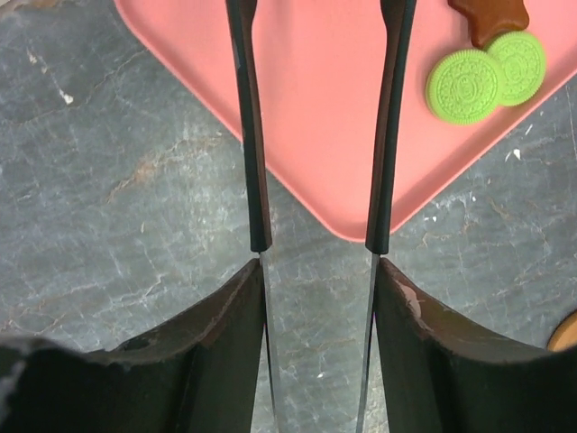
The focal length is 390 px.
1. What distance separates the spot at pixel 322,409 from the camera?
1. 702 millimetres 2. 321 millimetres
2.
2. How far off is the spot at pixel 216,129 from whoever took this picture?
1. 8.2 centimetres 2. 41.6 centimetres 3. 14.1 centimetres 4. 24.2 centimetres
4.
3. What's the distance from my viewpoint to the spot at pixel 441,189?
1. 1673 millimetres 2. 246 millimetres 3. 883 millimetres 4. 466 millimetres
2.
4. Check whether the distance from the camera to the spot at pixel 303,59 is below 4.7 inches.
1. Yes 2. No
2.
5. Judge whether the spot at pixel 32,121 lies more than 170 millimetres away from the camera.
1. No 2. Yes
2.
